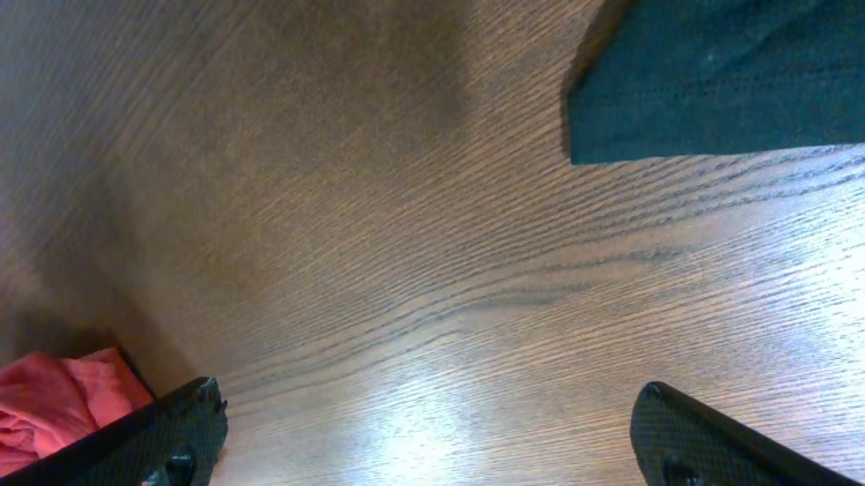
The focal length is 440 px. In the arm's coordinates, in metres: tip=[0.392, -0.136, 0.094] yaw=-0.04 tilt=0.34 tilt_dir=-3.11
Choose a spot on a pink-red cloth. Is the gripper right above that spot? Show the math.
Pink-red cloth: pixel (64, 396)
Going straight down, the gripper lands at: (512, 223)
Offset right in the image ≈ -0.290 m
Offset up in the image ≈ -0.157 m
Image right, in the arm's axes = (cos(yaw), sin(yaw)) = (cos(-0.04), sin(-0.04)) = (0.999, -0.040)
Image up, in the arm's axes = (-sin(yaw), cos(yaw)) = (0.040, 0.999)
Move = offset right * image right + offset up * image up = -0.290 * (0.999, -0.040) + (-0.157) * (0.040, 0.999) = (-0.296, -0.145) m
Target = tip + move = (0.392, -0.136) + (-0.296, -0.145) = (0.096, -0.281) m
Distance to move = sqrt((-0.296)^2 + (-0.145)^2) = 0.330 m
Lined up (within 0.02 m)? 0.330 >= 0.02, so no
